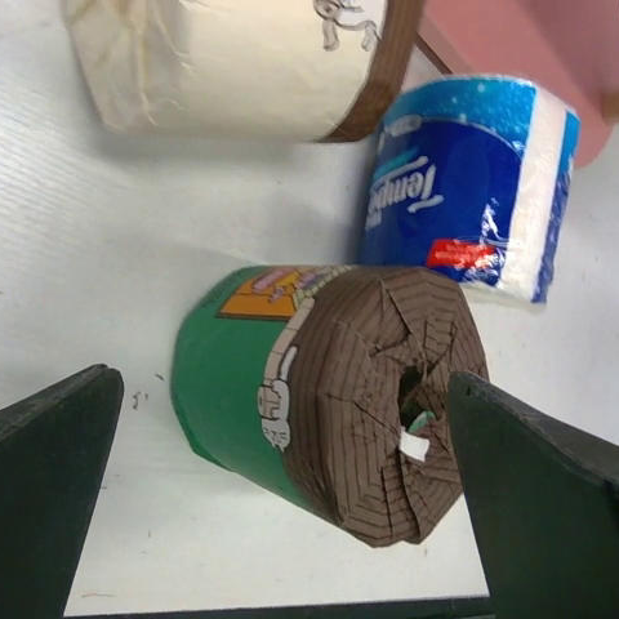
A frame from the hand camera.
Exercise: find the lateral displacement from the fingertips to the pink board located at (x=551, y=41).
Answer: Right by 188 mm
Are my finger tips less than 88 mm off from the green roll located at (x=320, y=353)? (Y/N)
Answer: Y
Camera distance of the pink board located at (x=551, y=41)?
Answer: 410 mm
